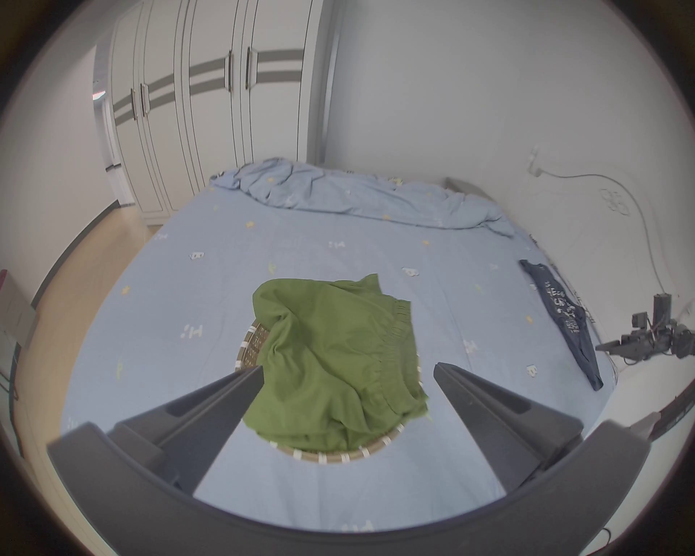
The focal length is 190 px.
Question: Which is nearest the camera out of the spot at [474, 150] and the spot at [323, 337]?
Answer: the spot at [323, 337]

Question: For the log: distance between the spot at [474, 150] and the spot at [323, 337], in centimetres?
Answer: ~204.5 cm

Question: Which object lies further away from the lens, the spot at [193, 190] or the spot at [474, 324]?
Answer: the spot at [193, 190]

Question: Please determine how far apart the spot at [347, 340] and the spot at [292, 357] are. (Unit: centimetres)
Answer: ~9.4 cm

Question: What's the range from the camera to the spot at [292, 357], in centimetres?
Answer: ~21.8 cm

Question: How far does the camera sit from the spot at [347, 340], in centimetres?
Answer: ~28.1 cm

